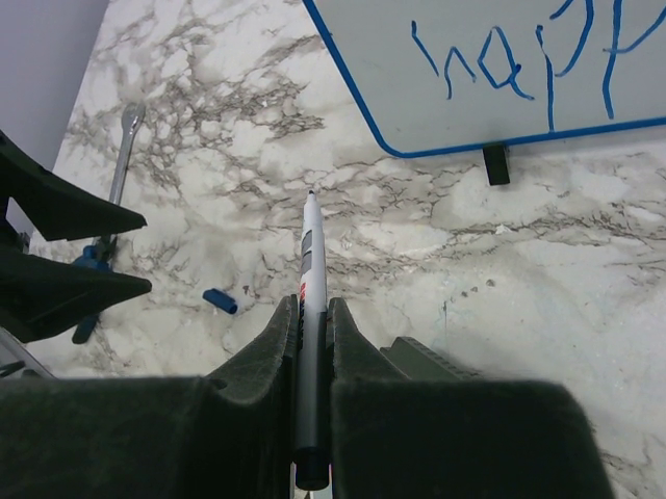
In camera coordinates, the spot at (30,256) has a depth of 24.7 centimeters.
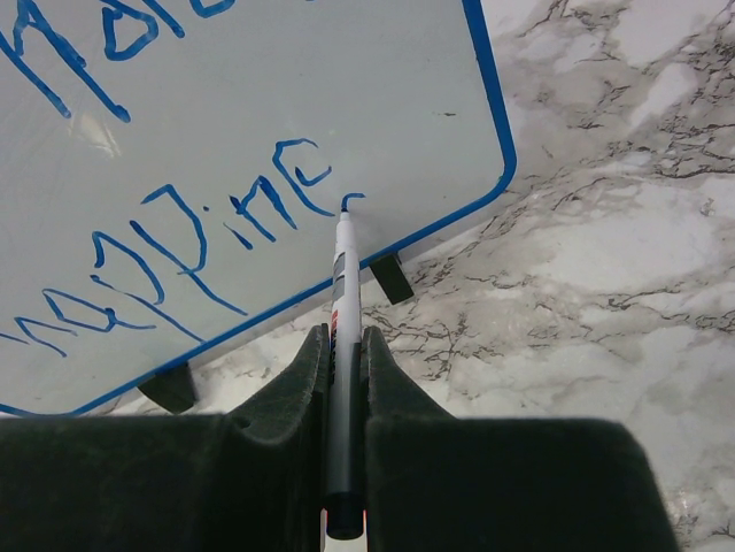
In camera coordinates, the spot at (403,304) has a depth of 24.1 centimeters.
